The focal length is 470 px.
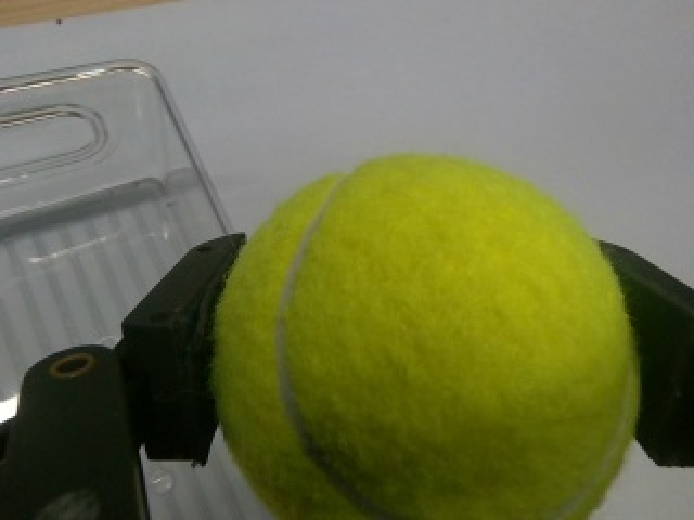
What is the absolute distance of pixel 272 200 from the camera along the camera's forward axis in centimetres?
23.8

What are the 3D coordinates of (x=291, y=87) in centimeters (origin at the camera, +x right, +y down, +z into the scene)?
(-3.1, -9.7, 26.4)

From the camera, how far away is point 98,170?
218 millimetres

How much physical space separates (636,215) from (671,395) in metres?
0.271

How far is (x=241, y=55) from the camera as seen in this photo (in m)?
0.263

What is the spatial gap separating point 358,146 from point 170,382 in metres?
0.211

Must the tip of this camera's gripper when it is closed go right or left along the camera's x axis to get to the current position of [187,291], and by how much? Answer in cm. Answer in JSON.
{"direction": "left", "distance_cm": 3.9}

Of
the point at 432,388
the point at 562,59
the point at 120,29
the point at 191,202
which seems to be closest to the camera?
the point at 432,388

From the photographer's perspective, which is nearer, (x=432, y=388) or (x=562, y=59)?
(x=432, y=388)

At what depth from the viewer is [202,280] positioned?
0.082m

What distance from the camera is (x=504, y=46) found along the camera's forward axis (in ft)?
1.064

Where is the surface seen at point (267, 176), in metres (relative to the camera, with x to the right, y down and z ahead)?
(-0.040, -0.043, 0.241)

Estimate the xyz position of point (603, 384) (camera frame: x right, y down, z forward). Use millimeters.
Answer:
(37, 18, 66)

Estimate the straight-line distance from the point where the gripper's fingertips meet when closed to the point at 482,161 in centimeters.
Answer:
19.5

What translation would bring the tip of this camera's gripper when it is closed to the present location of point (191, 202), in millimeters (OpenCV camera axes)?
(-86, -34, 113)

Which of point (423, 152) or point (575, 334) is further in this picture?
point (423, 152)

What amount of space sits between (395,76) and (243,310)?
25.2 cm

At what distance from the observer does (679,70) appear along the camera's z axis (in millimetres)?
372

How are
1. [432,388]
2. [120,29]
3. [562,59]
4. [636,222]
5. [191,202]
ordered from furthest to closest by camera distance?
[562,59]
[636,222]
[120,29]
[191,202]
[432,388]

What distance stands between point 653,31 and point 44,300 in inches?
18.48

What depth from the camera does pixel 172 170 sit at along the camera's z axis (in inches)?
8.99

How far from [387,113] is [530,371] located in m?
0.237

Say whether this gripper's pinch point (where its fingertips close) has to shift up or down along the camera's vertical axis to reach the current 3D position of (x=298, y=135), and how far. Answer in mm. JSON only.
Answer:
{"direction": "up", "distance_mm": 74}

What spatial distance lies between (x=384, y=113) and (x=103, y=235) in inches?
6.48

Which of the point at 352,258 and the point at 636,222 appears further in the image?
the point at 636,222

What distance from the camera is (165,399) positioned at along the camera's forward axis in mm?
73

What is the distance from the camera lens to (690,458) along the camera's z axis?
75 millimetres
